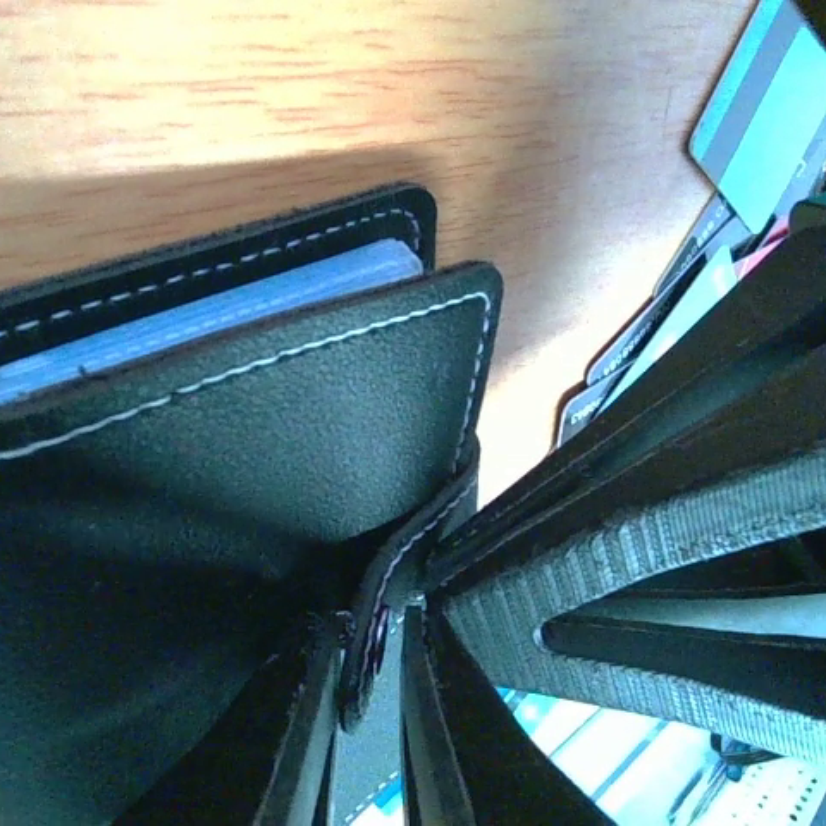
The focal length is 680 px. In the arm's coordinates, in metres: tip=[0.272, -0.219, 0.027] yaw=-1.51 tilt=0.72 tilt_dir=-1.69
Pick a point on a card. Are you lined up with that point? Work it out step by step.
Card: pixel (780, 85)
Going straight down, the gripper lands at: (369, 646)
Offset right in the picture ≈ 0.131 m
Offset up in the picture ≈ 0.061 m
Picture right, in the arm's axes = (cos(yaw), sin(yaw)) = (cos(-1.51), sin(-1.51)) = (0.061, -0.998)
Picture up, in the arm's axes = (-sin(yaw), cos(yaw)) = (0.998, 0.061)
Move = offset right · picture right + offset up · picture up = 0.131 · (0.061, -0.998) + 0.061 · (0.998, 0.061) = (0.069, -0.127) m
New position = tip + move = (0.272, -0.219) + (0.069, -0.127) = (0.341, -0.346) m
Distance to move = √(0.069² + (-0.127)²) = 0.145 m
Lined up (within 0.02 m)? 0.145 ≥ 0.02, so no
